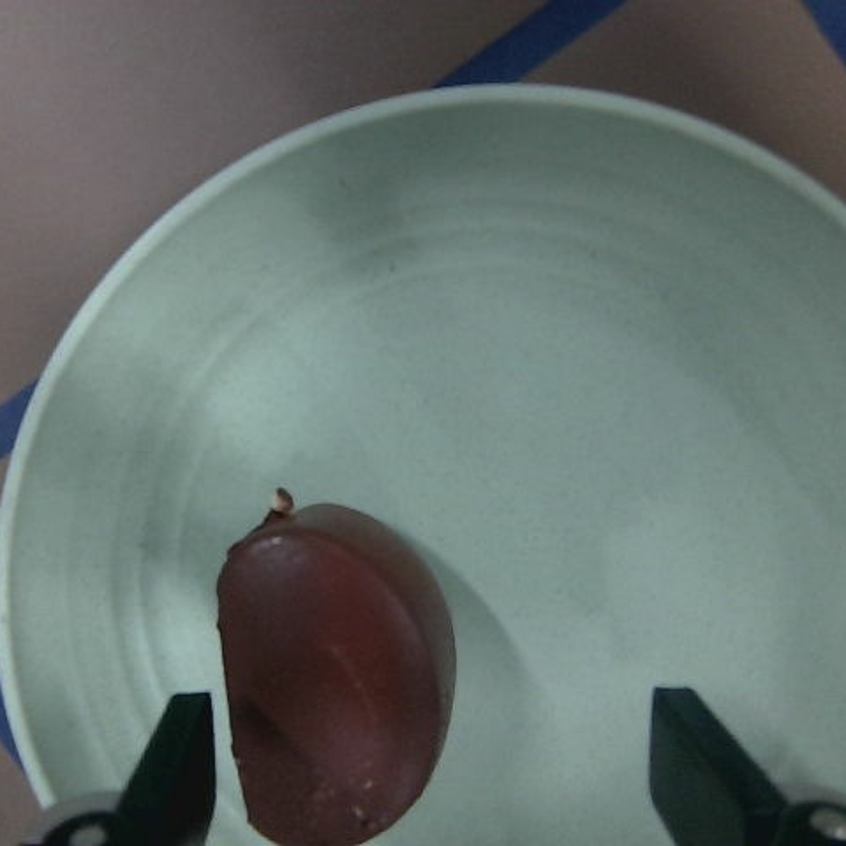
### Does the part of the mint-green plate seen at (x=587, y=353) lie within pixel columns 0 to width / 2?
A) yes
B) no
B

### If you covered the right half of this photo with your hand, would most of the mint-green plate seen at (x=587, y=353) still be visible?
A) yes
B) no
B

